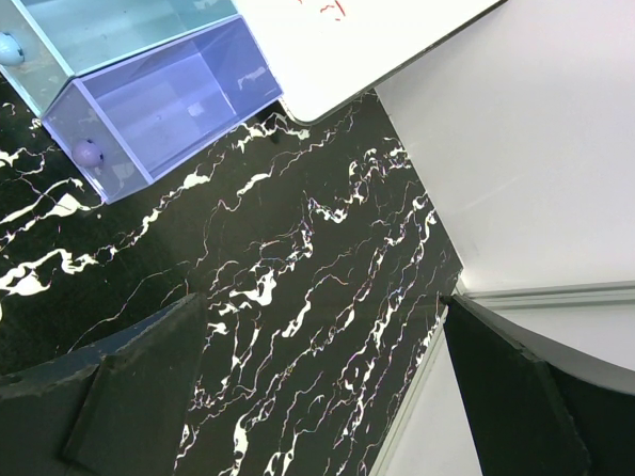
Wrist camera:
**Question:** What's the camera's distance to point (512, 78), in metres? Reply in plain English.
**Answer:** Point (512, 78) has a depth from the camera of 0.517 m.

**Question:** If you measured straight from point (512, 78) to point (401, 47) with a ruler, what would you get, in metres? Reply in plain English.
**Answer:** The segment joining point (512, 78) and point (401, 47) has a length of 0.162 m.

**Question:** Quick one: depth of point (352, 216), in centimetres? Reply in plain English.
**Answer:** Seen from the camera, point (352, 216) lies at a depth of 54.0 cm.

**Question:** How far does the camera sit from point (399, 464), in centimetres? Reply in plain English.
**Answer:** The camera sees point (399, 464) at a depth of 56.5 cm.

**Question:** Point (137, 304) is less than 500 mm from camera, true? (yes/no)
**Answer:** yes

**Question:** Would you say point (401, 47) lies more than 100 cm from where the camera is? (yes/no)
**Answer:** no

